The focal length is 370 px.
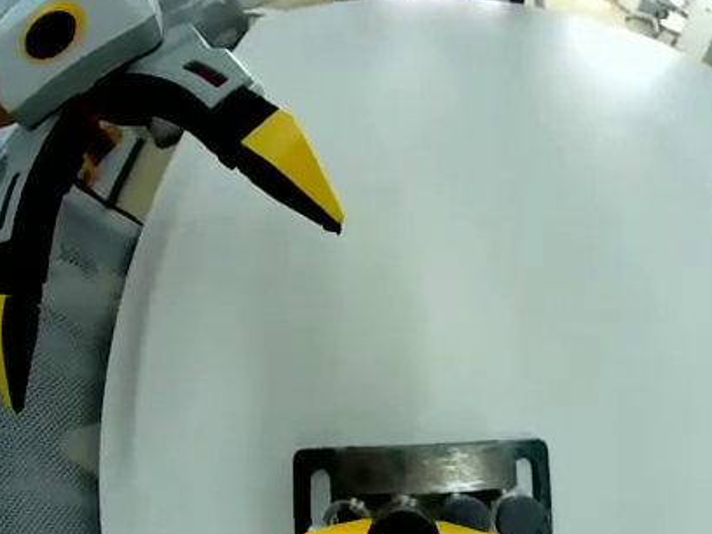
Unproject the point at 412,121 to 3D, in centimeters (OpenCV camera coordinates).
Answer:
(4.7, -13.1, 31.0)

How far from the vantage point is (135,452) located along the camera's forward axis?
0.195 meters

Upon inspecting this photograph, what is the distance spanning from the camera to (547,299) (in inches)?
8.27

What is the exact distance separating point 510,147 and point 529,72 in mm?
157

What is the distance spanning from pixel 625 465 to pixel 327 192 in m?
0.213

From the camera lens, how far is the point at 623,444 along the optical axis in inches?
6.14

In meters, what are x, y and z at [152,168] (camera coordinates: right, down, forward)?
(-1.055, -0.563, 1.698)

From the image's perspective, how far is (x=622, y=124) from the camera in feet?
0.977

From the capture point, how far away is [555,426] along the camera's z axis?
170 millimetres

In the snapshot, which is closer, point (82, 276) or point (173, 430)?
point (173, 430)

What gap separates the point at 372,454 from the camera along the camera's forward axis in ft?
0.458

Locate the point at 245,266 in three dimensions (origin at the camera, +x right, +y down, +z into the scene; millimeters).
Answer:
(-77, -3, 253)

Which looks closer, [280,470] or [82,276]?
[280,470]

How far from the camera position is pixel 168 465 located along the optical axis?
0.618 feet

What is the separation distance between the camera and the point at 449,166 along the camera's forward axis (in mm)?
276

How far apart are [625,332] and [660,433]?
71mm

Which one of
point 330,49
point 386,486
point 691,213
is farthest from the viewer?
point 330,49

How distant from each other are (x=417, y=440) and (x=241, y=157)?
0.159 m

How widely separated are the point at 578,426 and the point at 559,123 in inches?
10.76

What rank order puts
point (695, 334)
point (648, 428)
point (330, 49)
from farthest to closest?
point (330, 49)
point (695, 334)
point (648, 428)

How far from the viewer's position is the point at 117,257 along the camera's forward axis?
28.0 cm

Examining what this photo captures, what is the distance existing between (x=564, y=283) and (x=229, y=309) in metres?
0.220
